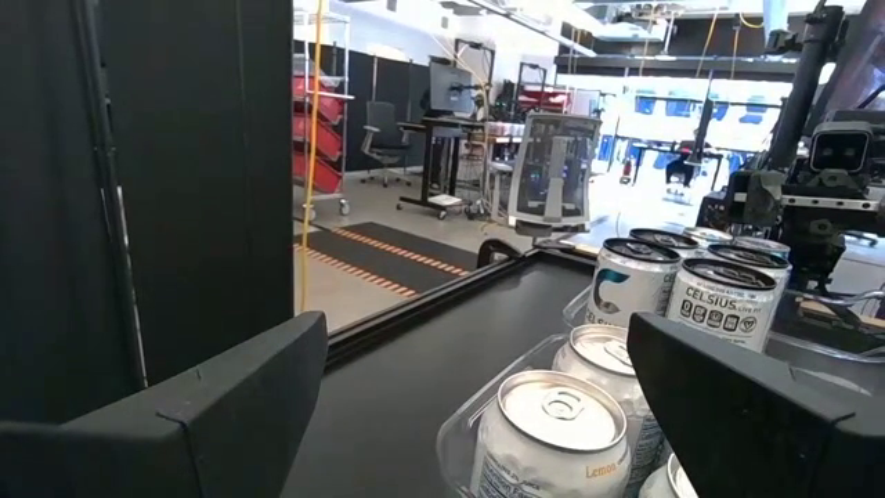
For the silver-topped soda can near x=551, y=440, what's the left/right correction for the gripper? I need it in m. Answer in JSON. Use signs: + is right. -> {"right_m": 0.029}
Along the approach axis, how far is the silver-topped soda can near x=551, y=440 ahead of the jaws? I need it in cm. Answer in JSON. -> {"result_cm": 3.9}
